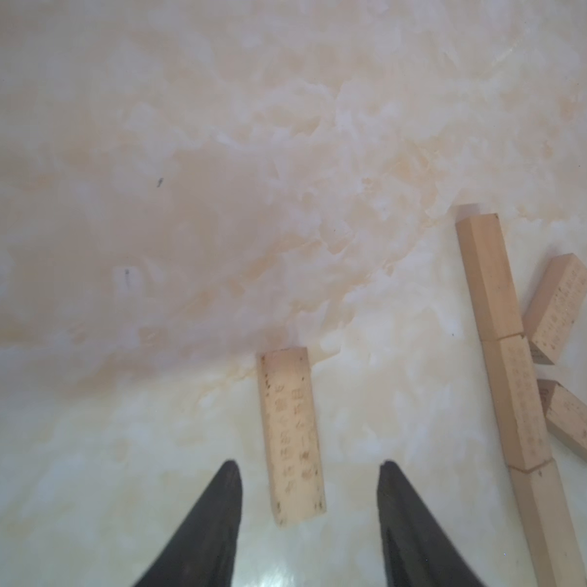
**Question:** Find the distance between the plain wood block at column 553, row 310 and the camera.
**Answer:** 22.4 centimetres

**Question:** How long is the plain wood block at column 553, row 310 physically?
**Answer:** 7.9 centimetres

